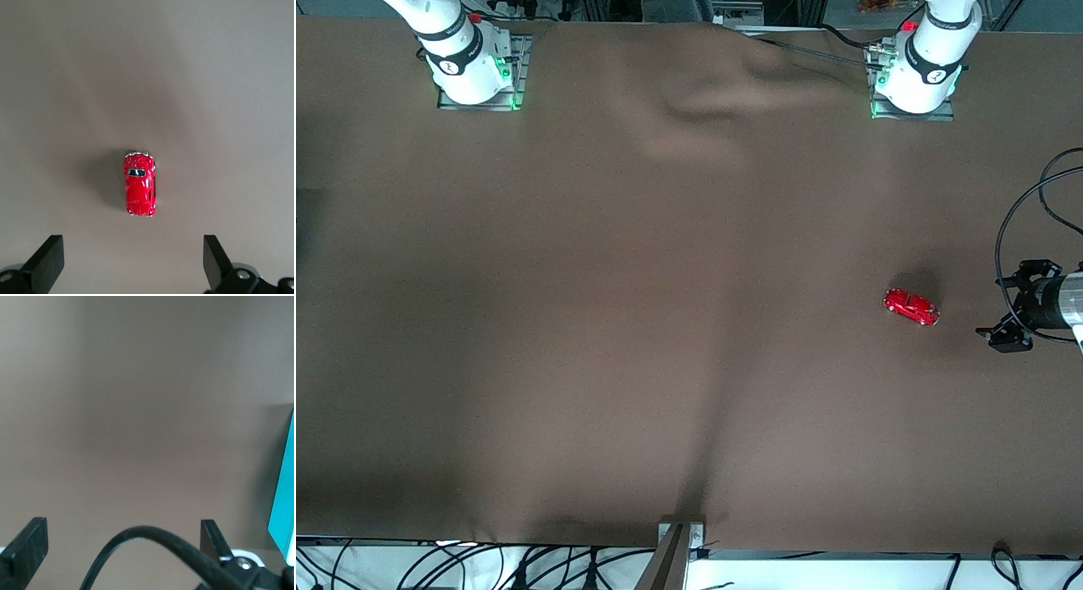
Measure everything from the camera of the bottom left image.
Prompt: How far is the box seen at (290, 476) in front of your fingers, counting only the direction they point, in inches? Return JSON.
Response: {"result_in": 12.0}

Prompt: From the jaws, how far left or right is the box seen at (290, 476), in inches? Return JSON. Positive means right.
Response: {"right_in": 11.2}

